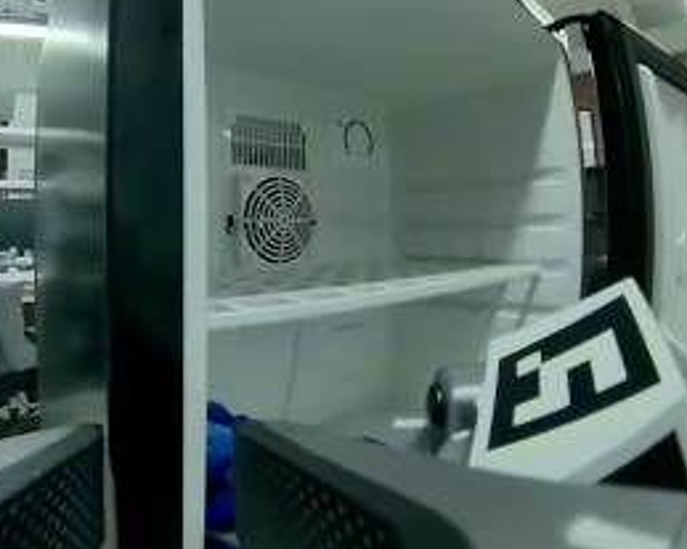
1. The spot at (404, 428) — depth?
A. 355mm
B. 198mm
B. 198mm
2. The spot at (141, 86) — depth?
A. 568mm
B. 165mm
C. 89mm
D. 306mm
C. 89mm
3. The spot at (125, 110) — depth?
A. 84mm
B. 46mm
A. 84mm
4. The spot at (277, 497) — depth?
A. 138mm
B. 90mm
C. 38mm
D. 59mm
B. 90mm
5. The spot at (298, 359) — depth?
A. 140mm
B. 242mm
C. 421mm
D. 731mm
C. 421mm
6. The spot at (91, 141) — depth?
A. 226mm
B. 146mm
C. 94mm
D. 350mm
C. 94mm
